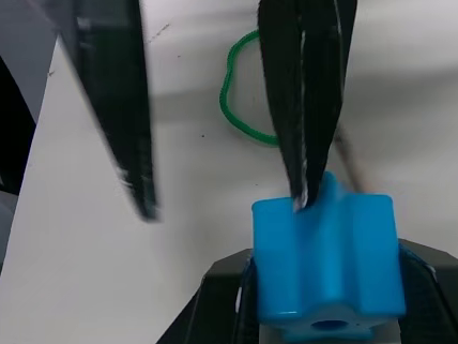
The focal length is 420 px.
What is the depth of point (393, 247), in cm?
8.5
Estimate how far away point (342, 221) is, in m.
0.084
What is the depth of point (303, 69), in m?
0.068
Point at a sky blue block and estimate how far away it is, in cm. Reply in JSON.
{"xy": [327, 257], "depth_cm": 7.9}
